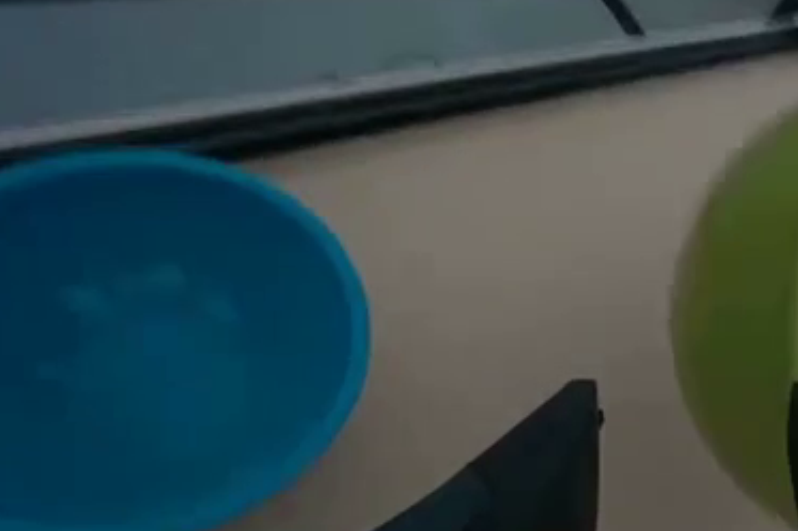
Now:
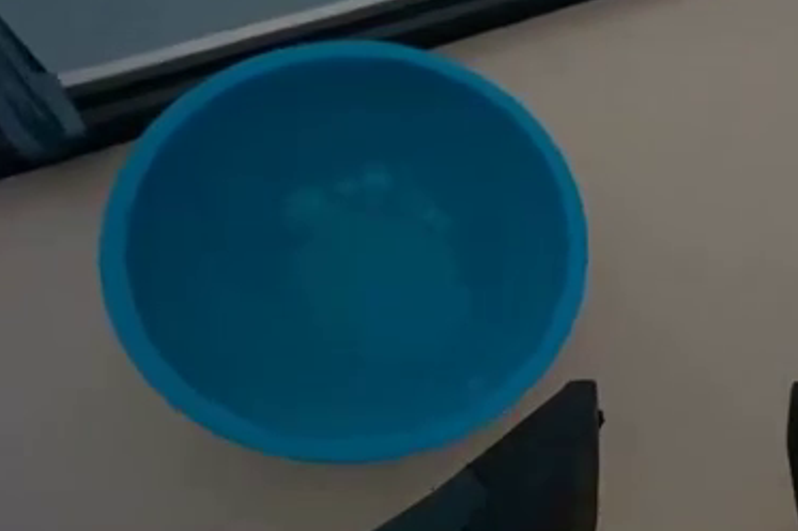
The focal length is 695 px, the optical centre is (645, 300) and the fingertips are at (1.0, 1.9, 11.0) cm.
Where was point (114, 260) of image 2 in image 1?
out of view
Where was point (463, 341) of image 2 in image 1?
[242, 429]
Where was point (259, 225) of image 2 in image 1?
[24, 319]
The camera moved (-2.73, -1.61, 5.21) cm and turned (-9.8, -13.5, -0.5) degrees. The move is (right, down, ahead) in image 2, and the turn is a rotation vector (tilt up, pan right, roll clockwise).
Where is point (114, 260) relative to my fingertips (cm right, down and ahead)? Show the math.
Same point in image 1: out of view, so can't triangulate
Depth ~ 21.2 cm
Right of the camera ~ -16.4 cm
Down from the camera ~ -1.3 cm
Offset = (right, down, depth) - fingertips = (-16.4, -1.3, 21.2) - (1.0, 1.9, 11.0) = (-17.4, -3.2, 10.2) cm
Would closing now pinch that exact spot? no
